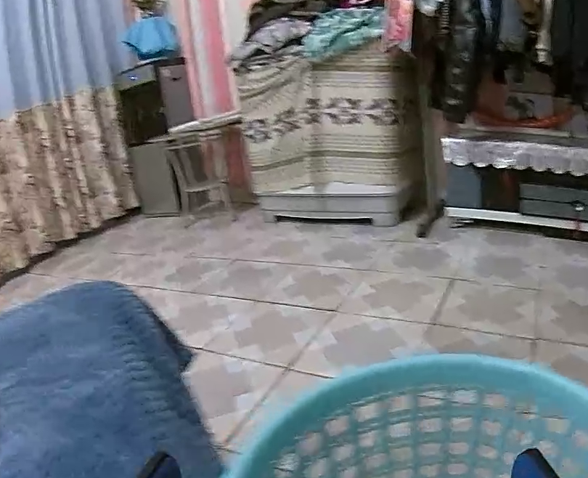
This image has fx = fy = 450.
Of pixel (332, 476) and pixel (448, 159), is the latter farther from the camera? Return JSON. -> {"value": true}
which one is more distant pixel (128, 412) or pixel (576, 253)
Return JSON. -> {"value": "pixel (576, 253)"}
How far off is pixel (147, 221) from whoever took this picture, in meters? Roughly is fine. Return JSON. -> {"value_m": 2.9}
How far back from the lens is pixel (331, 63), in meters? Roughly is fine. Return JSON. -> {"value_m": 1.8}
